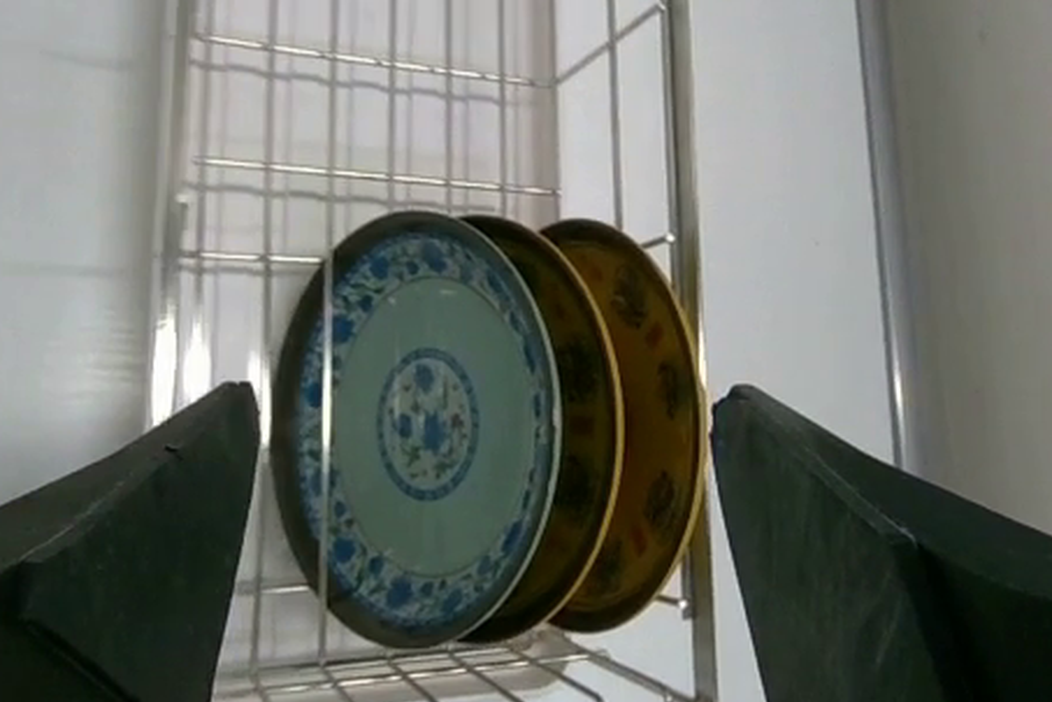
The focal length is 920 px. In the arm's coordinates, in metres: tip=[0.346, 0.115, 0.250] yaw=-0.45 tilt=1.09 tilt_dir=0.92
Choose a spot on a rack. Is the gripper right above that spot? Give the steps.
Rack: at (330, 426)
Where the gripper would land: (287, 434)
Error right in the image ≈ 0.013 m
Error up in the image ≈ 0.003 m
Image right, in the arm's axes = (cos(yaw), sin(yaw)) = (cos(-0.45), sin(-0.45)) = (0.900, -0.435)
Image up, in the arm's axes = (-sin(yaw), cos(yaw)) = (0.435, 0.900)
Move = error right * image right + error up * image up = 0.013 * (0.900, -0.435) + 0.003 * (0.435, 0.900) = (0.013, -0.003) m
Goal = tip + move = (0.346, 0.115) + (0.013, -0.003) = (0.359, 0.112) m
Distance to move = sqrt(0.013^2 + (-0.003)^2) = 0.013 m
Lined up (within 0.02 m)? 0.013 < 0.02, so yes
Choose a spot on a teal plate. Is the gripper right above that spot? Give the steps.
Teal plate: at (419, 426)
Where the gripper would land: (287, 434)
Error right in the image ≈ 0.040 m
Error up in the image ≈ 0.003 m
Image right, in the arm's axes = (cos(yaw), sin(yaw)) = (cos(-0.45), sin(-0.45)) = (0.900, -0.435)
Image up, in the arm's axes = (-sin(yaw), cos(yaw)) = (0.435, 0.900)
Move = error right * image right + error up * image up = 0.040 * (0.900, -0.435) + 0.003 * (0.435, 0.900) = (0.037, -0.015) m
Goal = tip + move = (0.346, 0.115) + (0.037, -0.015) = (0.383, 0.100) m
Distance to move = sqrt(0.037^2 + (-0.015)^2) = 0.040 m
Lined up (within 0.02 m)? 0.040 >= 0.02, so no
